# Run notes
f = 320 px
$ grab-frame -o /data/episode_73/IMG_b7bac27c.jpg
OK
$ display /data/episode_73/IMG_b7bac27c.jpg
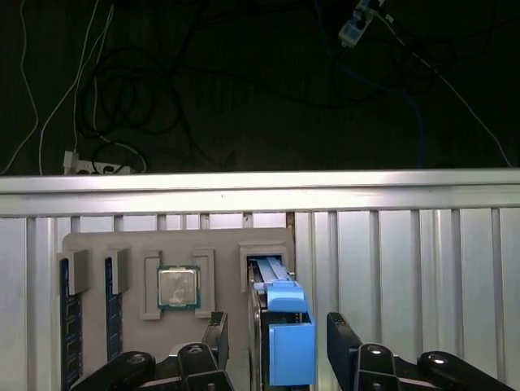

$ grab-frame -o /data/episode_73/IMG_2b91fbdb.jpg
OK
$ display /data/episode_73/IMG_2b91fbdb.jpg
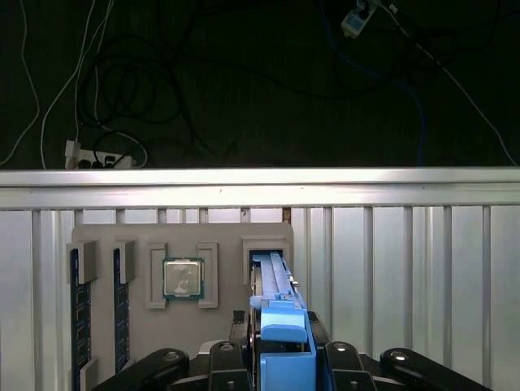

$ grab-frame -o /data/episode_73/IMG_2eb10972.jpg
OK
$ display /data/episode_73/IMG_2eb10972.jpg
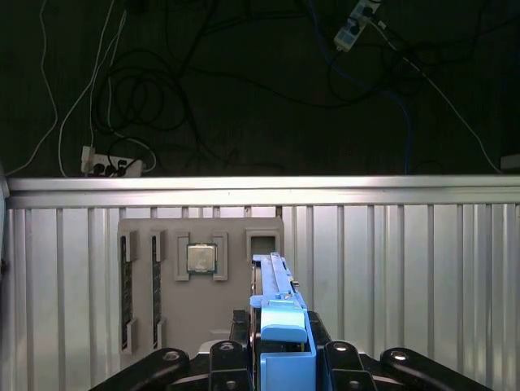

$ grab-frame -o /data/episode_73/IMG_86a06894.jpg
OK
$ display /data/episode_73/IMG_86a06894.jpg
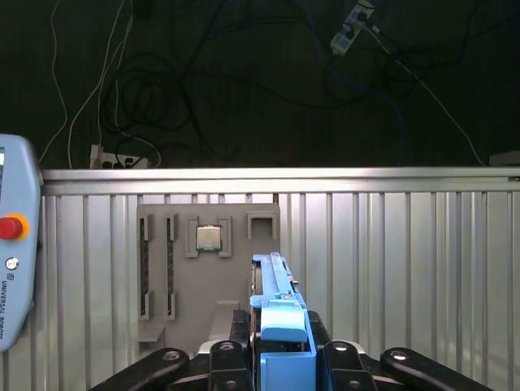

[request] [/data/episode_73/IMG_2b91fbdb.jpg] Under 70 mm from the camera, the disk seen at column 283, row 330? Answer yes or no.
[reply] No
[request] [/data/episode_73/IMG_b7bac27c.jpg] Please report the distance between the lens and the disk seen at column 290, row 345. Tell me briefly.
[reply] 139 mm from the camera.
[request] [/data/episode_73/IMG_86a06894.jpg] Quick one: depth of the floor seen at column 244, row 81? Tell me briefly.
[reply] It's about 1275 mm away.
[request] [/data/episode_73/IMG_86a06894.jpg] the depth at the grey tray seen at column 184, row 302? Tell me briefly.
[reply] I'd estimate 459 mm.
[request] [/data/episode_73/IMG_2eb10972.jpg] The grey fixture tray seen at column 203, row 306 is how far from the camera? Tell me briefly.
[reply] 397 mm.
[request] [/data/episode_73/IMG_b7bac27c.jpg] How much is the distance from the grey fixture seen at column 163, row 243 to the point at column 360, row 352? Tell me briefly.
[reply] Somewhere around 217 mm.
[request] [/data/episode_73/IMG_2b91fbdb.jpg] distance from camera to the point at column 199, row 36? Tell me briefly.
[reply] Around 1119 mm.
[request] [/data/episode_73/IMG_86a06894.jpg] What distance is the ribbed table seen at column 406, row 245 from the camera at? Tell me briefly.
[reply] Depth: 475 mm.
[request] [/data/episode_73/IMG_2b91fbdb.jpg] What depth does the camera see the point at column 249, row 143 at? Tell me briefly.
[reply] I'd estimate 1130 mm.
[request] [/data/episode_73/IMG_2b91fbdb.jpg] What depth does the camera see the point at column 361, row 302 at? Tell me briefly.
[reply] Its depth is about 314 mm.
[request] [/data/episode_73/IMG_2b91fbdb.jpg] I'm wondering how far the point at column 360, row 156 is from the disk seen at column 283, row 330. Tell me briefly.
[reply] 1092 mm or so.
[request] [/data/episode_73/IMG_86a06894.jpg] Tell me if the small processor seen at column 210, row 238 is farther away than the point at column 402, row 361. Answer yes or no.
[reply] Yes
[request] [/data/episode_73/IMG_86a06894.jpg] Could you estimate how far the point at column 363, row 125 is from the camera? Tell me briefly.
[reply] Somewhere near 1294 mm.
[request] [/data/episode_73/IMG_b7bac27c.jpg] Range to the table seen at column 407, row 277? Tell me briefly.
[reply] Looks like 301 mm.
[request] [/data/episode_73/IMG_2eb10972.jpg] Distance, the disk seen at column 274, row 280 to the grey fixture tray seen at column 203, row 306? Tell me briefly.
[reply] Around 246 mm.
